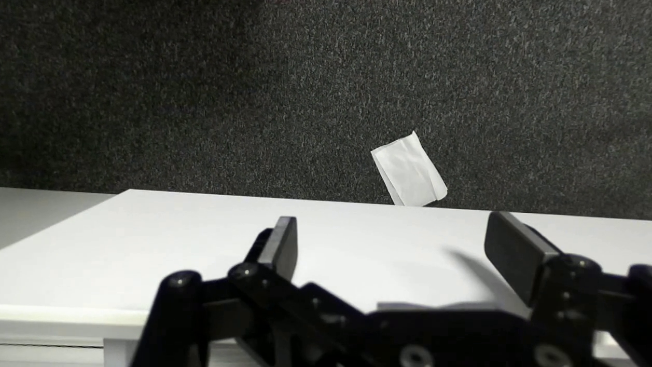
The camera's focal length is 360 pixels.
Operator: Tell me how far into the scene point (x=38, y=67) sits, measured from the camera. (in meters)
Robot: ~0.874 meters
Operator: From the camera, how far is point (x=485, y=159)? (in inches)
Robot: ~39.1 inches
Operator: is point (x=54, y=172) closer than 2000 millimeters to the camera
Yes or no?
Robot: Yes
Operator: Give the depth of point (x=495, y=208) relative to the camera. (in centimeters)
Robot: ~102.5 centimeters
